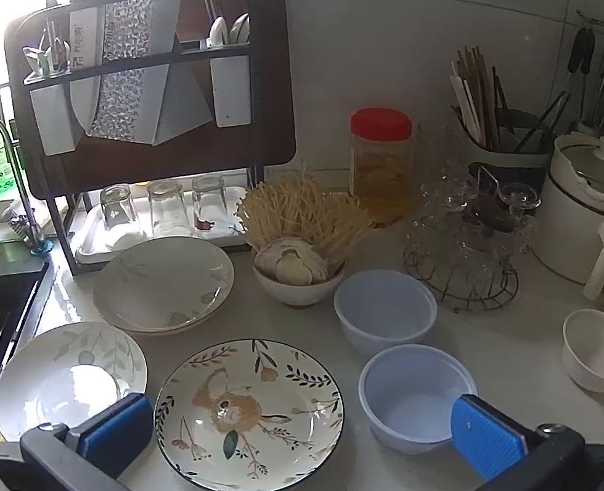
1. I want to know how far point (x=205, y=294) is from the camera.
58.2 cm.
2. Report the depth value at point (x=289, y=382).
46.5 cm.
3. How far into the scene is point (x=403, y=345), counting from the camera?
46.1 cm.
4. please estimate depth for point (x=44, y=55)
44.0 cm.
5. What's the depth to point (x=571, y=336)?
49.5 cm.
6. How far from the camera would you say point (x=191, y=222) is?
67.8 cm.
7. Compute the depth of point (x=280, y=139) in camera coordinates.
65.0 cm.
